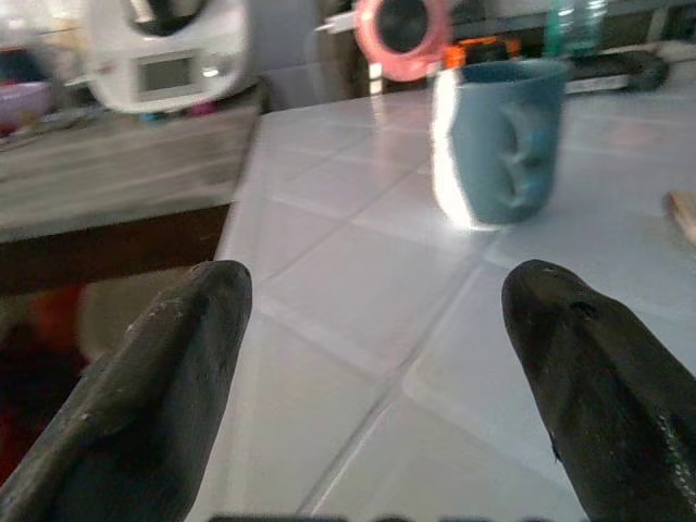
* **the point at column 339, row 346 or the point at column 240, row 435 in front:** the point at column 240, row 435
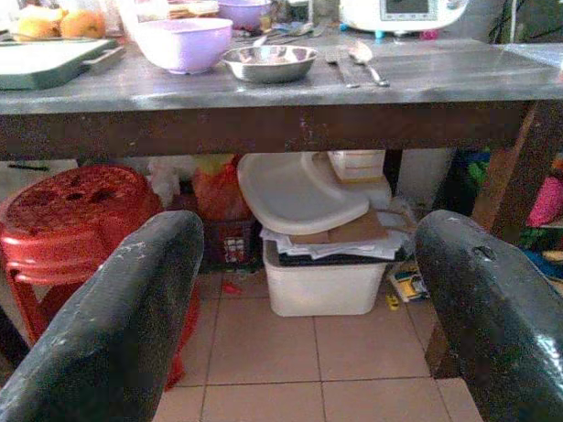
* **the point at column 550, row 75 or the point at column 35, row 352 in front:** the point at column 35, row 352
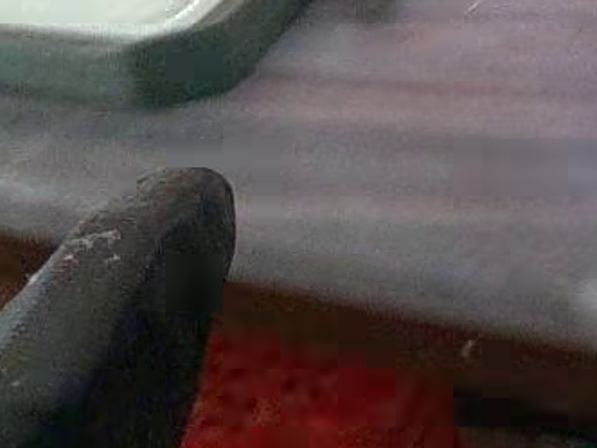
* **the point at column 434, row 8 or the point at column 245, row 110 in front:** the point at column 245, row 110
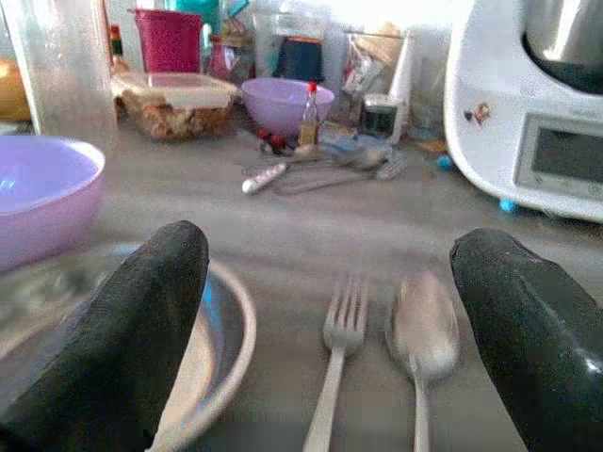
* **the point at column 151, row 282 or the point at column 141, row 206 in front:** the point at column 151, row 282
